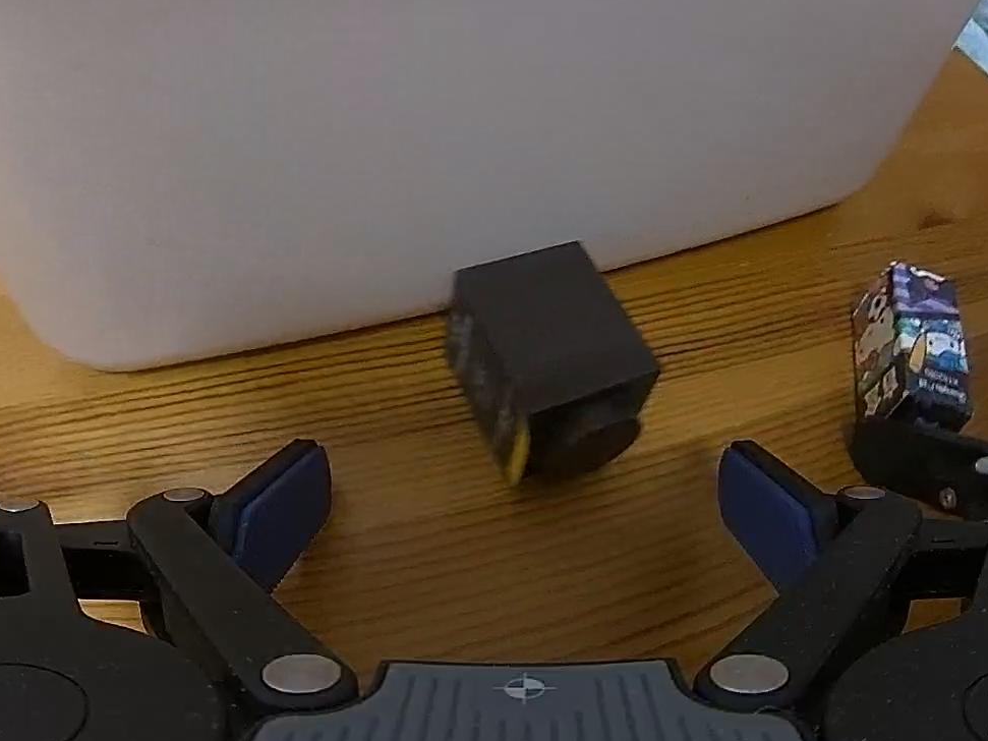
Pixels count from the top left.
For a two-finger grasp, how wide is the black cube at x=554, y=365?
The black cube at x=554, y=365: about 41 millimeters.

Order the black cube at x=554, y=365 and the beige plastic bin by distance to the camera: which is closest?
The beige plastic bin sits closer.

